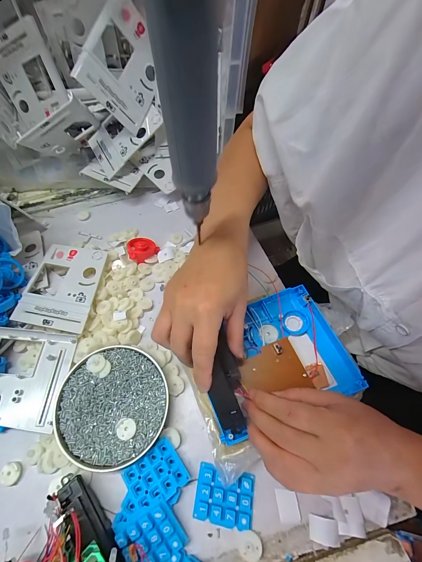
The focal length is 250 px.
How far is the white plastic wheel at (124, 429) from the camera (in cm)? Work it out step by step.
Endpoints: (125, 418), (125, 441)
Physical size ≈ 2.7 cm
Size in the image = 441 − 418 = 23 px
Distance = focal length × physical size / size in the image = 250 × 2.7 / 23 = 29.3 cm
